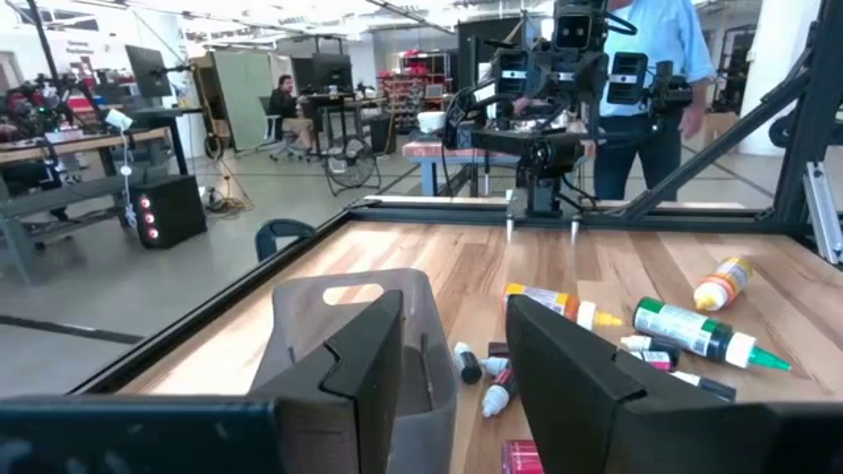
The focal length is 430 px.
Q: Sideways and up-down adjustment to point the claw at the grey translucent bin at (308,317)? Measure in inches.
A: left: 4.7 inches, down: 5.9 inches
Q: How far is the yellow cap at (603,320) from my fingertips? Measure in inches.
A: 14.8 inches
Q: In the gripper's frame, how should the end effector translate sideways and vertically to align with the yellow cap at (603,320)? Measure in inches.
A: right: 6.8 inches, down: 6.7 inches
